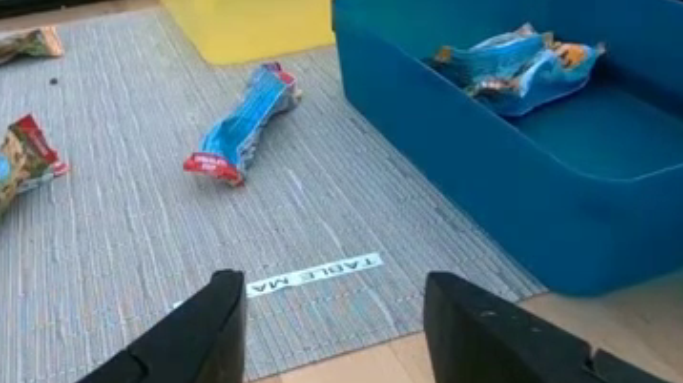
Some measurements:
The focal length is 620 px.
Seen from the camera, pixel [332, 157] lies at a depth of 37.6 centimeters.
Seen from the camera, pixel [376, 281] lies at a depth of 28.7 centimeters.
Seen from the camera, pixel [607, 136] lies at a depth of 39.4 centimeters.
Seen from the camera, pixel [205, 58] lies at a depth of 50.0 centimeters.
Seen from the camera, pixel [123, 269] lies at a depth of 29.2 centimeters.
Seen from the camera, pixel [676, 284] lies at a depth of 28.6 centimeters.
